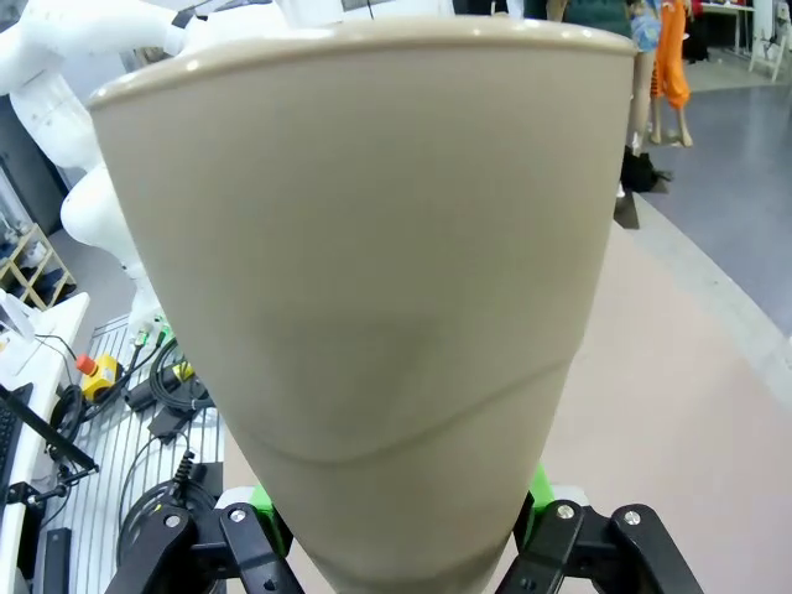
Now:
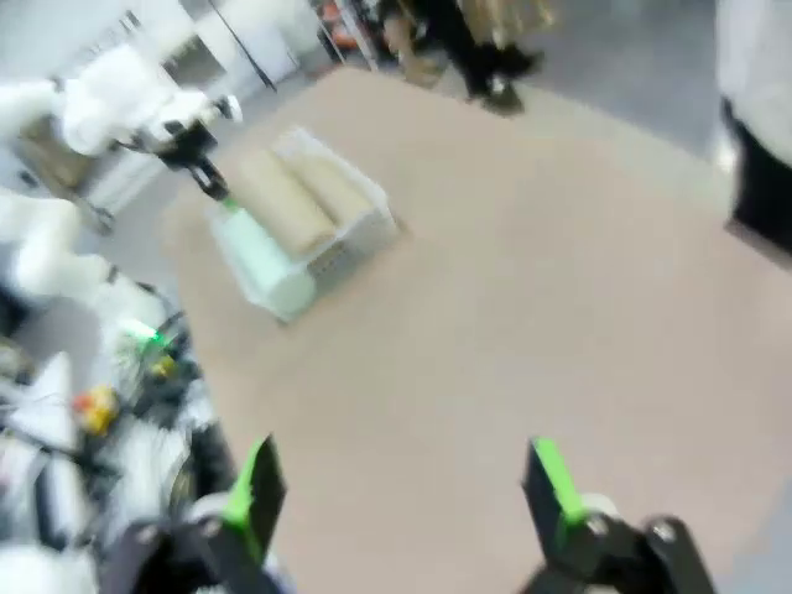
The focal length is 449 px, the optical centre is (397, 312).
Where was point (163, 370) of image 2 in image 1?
[180, 377]
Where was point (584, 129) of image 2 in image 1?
[690, 270]
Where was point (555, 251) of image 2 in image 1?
[687, 480]
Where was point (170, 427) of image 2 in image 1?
[164, 444]
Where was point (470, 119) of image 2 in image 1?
[631, 258]
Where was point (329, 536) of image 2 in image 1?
out of view
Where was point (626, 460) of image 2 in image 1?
out of view
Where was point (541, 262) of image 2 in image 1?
[669, 489]
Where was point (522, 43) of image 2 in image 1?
[655, 157]
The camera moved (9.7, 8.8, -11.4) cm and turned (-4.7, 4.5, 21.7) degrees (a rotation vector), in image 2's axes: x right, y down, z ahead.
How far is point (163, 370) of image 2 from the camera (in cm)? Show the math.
In image 1: (180, 377)
Lens distortion: too large to triangulate
Depth by eye ≈ 85.2 cm
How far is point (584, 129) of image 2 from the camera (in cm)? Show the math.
In image 1: (690, 270)
Lens distortion: too large to triangulate
Depth by eye ≈ 177.0 cm
